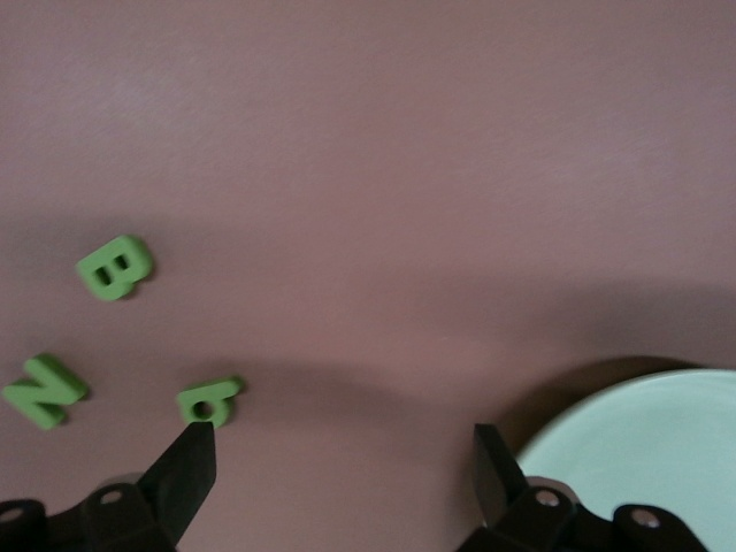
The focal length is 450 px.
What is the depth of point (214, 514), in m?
0.248
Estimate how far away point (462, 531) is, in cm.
24.7
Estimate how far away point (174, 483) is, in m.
0.121
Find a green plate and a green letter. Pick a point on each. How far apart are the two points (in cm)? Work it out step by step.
Green plate: pixel (652, 439), depth: about 23.0 cm
Green letter: pixel (110, 270), depth: about 21.7 cm
Difference in the image plane: about 28.8 cm
Depth difference = 23.0 - 21.7 = 1.3 cm
Distance = sqrt(difference in the image plane^2 + depth difference^2) = sqrt(28.8^2 + 1.3^2) = 28.8 cm
